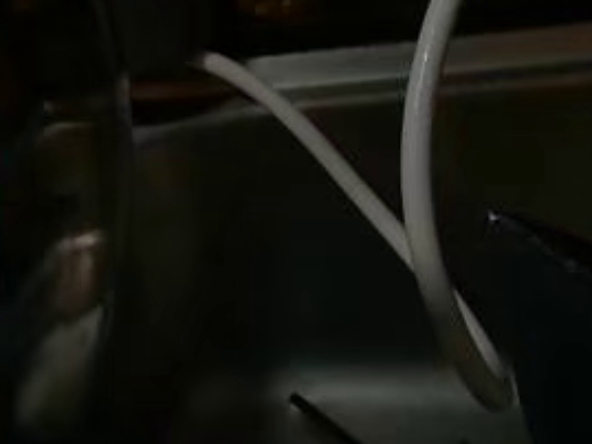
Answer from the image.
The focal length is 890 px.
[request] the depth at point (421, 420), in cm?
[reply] around 54.4 cm
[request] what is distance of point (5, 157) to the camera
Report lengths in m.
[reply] around 0.084 m
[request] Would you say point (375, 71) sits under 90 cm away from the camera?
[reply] yes
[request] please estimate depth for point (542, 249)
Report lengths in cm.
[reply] around 9.9 cm
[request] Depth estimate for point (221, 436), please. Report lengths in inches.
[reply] around 20.6 in
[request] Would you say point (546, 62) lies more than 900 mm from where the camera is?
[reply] no
